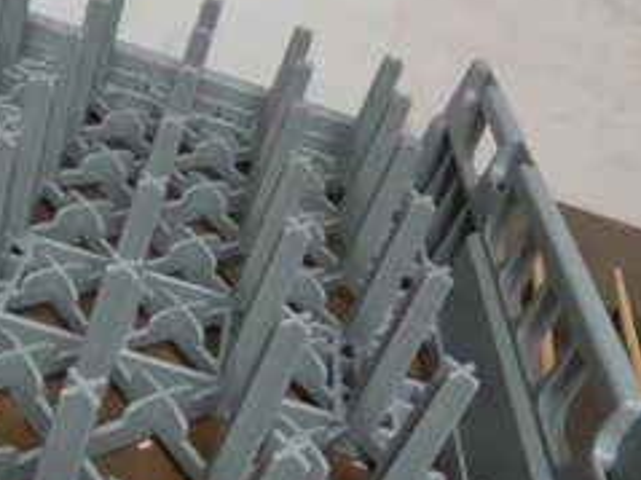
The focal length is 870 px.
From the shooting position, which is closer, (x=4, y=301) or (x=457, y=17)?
(x=4, y=301)

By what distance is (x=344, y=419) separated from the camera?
0.350m

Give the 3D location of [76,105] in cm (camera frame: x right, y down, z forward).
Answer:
(-13.8, -7.6, 47.8)

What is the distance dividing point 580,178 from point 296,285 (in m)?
0.320

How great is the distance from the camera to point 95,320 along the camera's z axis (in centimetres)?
25.4

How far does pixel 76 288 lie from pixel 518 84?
374mm

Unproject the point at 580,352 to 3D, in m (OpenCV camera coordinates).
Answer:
(0.086, 0.038, 0.310)

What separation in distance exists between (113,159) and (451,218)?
17.8 cm

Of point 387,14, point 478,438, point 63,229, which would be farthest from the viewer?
point 387,14

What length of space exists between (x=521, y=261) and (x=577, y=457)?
0.361 ft

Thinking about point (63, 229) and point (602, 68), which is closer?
point (63, 229)

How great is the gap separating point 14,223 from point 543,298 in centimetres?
21.7

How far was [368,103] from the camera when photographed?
1.706 ft

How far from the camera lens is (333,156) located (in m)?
0.552

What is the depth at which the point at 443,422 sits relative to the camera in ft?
0.906

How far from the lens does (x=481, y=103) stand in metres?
0.486

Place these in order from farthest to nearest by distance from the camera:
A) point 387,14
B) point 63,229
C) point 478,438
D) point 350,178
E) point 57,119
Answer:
point 387,14, point 350,178, point 57,119, point 63,229, point 478,438

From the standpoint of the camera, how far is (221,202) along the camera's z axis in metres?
0.444

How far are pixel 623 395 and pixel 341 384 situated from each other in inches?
4.81

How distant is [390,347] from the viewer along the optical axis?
1.102ft

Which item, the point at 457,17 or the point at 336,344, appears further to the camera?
the point at 457,17

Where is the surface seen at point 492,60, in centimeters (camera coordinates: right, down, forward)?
(11.3, -12.1, 60.6)

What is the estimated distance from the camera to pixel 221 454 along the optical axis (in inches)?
11.36
